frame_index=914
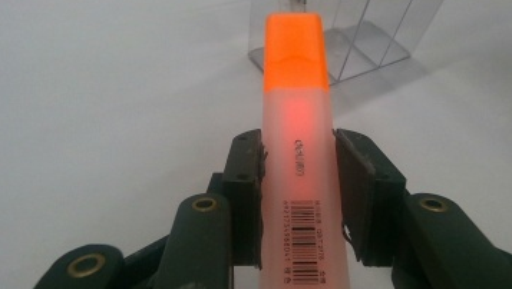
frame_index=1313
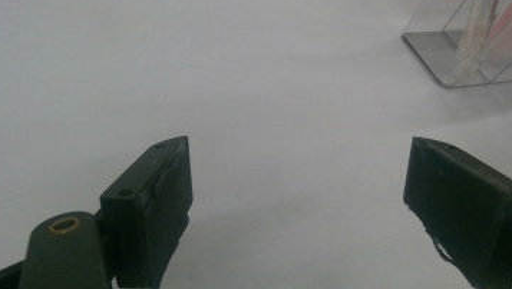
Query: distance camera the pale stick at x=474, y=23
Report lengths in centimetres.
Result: around 18.5 cm
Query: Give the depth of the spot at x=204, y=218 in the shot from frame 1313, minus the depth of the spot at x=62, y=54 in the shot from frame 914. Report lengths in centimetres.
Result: -9.5 cm
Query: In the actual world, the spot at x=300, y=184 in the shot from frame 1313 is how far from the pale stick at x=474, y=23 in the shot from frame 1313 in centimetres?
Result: around 15.1 cm
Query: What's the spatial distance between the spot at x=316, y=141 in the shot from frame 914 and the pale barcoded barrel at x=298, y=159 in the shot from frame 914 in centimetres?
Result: around 0.8 cm
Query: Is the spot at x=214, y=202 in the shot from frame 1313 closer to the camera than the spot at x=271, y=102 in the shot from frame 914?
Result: no
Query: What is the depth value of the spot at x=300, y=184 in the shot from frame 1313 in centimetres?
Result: around 14.4 cm
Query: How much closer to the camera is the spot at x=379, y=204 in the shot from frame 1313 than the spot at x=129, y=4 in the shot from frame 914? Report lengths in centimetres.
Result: 12.5 cm
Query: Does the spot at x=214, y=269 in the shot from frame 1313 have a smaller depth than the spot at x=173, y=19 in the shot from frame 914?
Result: yes
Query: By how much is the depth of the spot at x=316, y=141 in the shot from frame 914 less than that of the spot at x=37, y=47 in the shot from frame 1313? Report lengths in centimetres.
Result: 7.9 cm
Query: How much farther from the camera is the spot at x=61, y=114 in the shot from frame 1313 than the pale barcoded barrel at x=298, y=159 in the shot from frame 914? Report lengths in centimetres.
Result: 6.1 cm
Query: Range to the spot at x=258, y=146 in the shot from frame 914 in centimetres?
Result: around 9.0 cm
